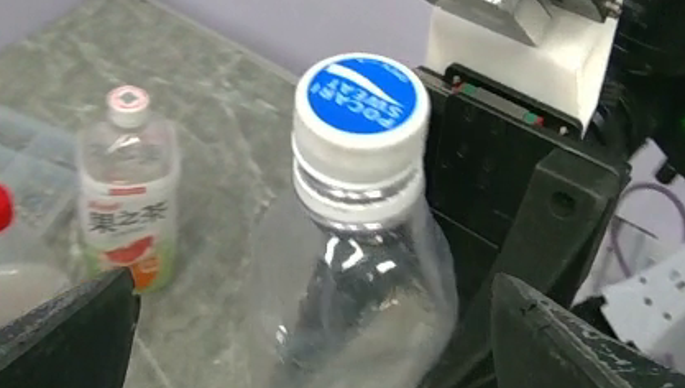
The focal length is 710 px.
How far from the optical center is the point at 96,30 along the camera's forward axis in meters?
0.926

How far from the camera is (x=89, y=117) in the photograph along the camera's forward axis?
0.824m

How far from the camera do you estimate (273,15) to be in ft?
3.137

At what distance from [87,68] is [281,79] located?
243 millimetres

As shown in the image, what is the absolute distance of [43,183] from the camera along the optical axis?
28.67 inches

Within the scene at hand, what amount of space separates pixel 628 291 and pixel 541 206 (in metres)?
0.422

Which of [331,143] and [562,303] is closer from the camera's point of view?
[331,143]

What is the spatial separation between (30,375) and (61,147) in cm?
70.2

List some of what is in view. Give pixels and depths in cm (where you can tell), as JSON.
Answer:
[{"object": "blue cap", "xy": [362, 112], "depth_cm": 15.5}, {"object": "white-labelled bottle", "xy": [127, 189], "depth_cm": 56.1}, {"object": "clear empty bottle", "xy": [353, 301]}]

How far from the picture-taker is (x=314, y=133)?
15.3 cm

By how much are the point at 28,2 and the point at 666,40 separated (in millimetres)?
814

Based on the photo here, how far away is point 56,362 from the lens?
0.106 m

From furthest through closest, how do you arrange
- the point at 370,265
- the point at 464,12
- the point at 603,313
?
the point at 603,313
the point at 464,12
the point at 370,265

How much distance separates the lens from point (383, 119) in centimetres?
15.5

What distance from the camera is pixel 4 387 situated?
0.090 m

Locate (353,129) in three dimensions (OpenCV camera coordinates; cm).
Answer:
(0.3, -1.4, 15.3)

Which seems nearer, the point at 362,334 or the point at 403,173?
the point at 403,173

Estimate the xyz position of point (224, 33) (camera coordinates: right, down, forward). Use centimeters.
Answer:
(-16.8, -22.8, 101.4)
